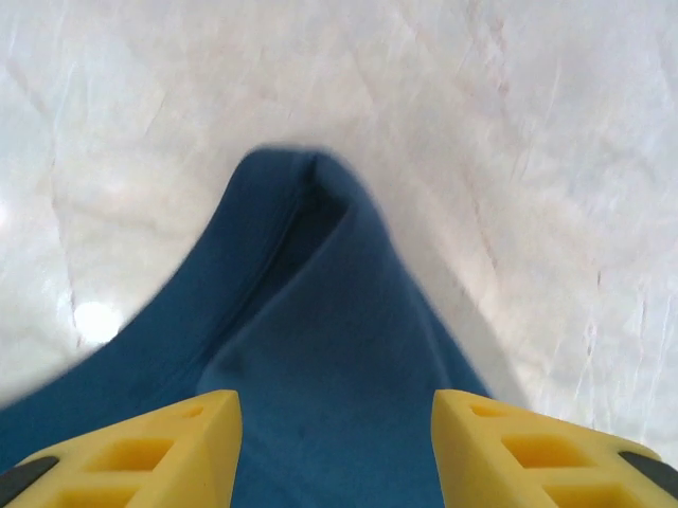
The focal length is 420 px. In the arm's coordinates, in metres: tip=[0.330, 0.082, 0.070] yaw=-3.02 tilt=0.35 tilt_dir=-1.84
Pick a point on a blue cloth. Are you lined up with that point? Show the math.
Blue cloth: pixel (292, 307)
Going straight down, the gripper lands at: (315, 341)
Error right in the image ≈ -0.008 m
Error up in the image ≈ 0.012 m
Image right, in the arm's axes = (cos(yaw), sin(yaw)) = (cos(-3.02), sin(-3.02)) = (-0.993, -0.121)
Image up, in the arm's axes = (-sin(yaw), cos(yaw)) = (0.121, -0.993)
Move = error right · image right + error up · image up = -0.008 · (-0.993, -0.121) + 0.012 · (0.121, -0.993) = (0.009, -0.011) m
New position = tip + move = (0.330, 0.082) + (0.009, -0.011) = (0.339, 0.071) m
Distance to move = √(0.009² + (-0.011)²) = 0.014 m
Lined up (within 0.02 m)? 0.014 < 0.02, so yes
